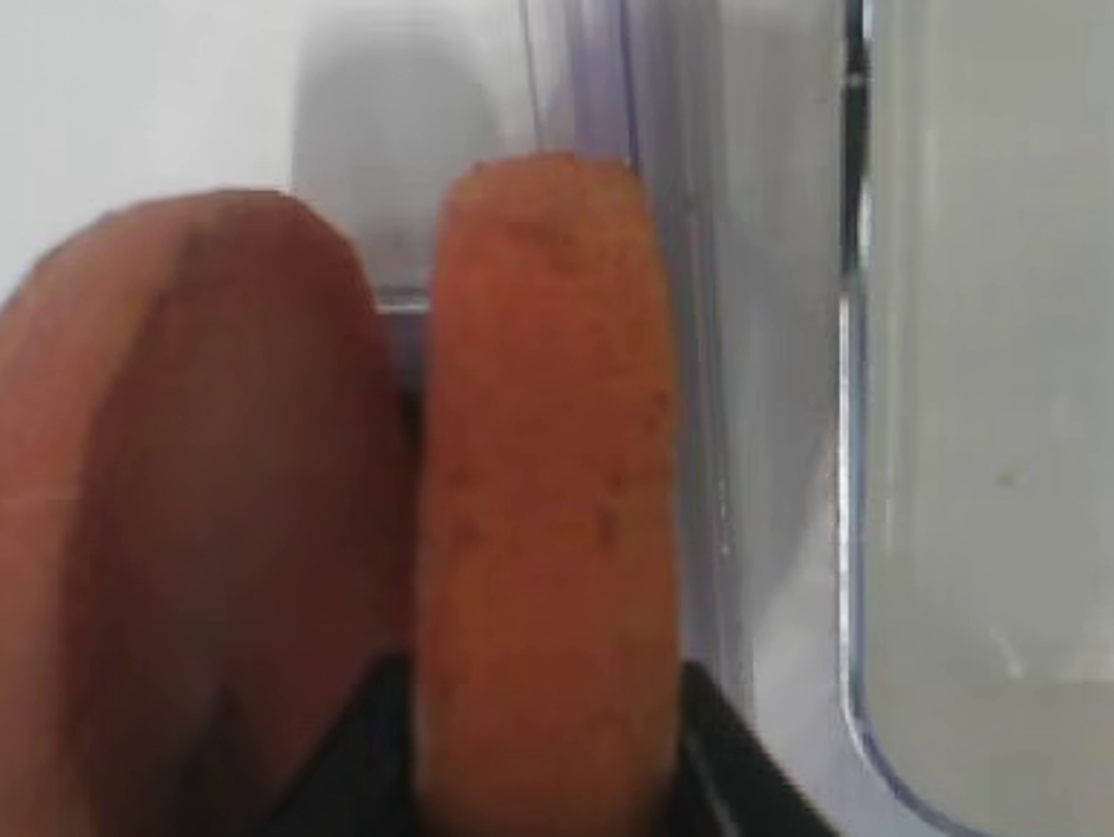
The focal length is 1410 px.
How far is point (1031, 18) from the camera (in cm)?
15.5
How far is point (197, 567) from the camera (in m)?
0.113
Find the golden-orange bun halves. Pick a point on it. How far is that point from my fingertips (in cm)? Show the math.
Where the fingertips would meet: pixel (543, 714), depth ~ 12.1 cm
Golden-orange bun halves: pixel (544, 630), depth ~ 8.9 cm
Forward = object depth - fingertip depth = 8.9 - 12.1 = -3.2 cm
Right of the fingertips ~ 0.0 cm
Down from the fingertips ~ -1.3 cm
Distance = sqrt(forward**2 + right**2 + down**2) = sqrt((-3.2)**2 + 0.0**2 + (-1.3)**2) = 3.5 cm
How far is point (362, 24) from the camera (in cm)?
16.4
